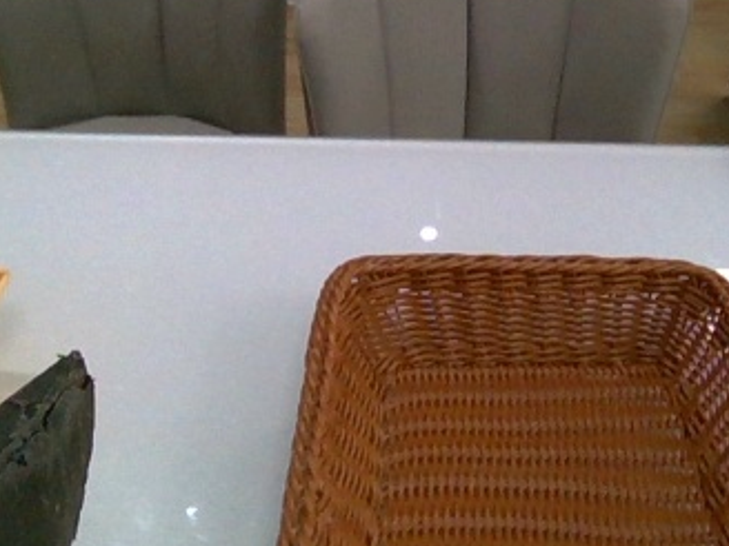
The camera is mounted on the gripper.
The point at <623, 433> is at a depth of 51.6 cm.
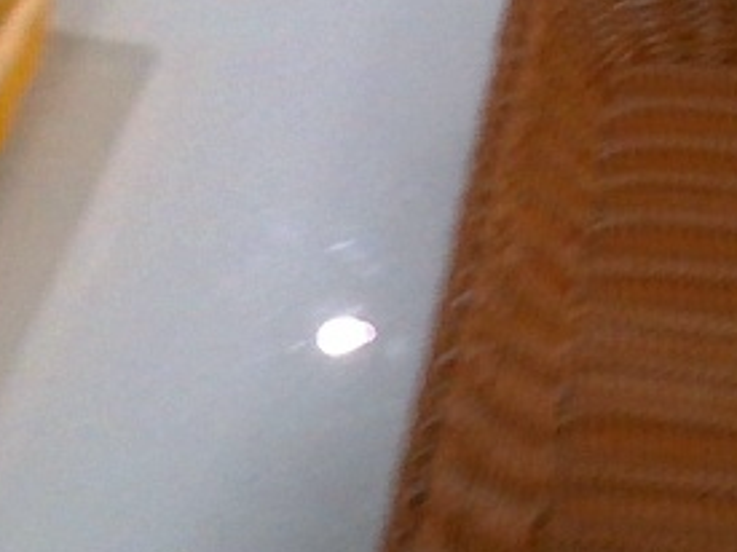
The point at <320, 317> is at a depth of 42.6 cm.
